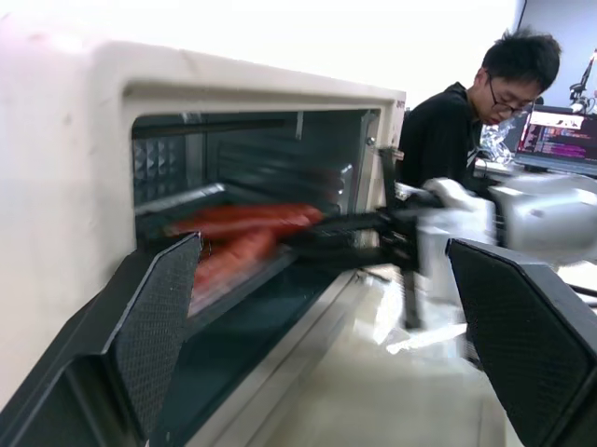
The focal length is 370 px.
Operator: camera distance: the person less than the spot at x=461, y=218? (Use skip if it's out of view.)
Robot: No
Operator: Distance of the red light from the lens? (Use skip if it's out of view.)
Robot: skip
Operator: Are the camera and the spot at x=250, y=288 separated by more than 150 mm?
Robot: Yes
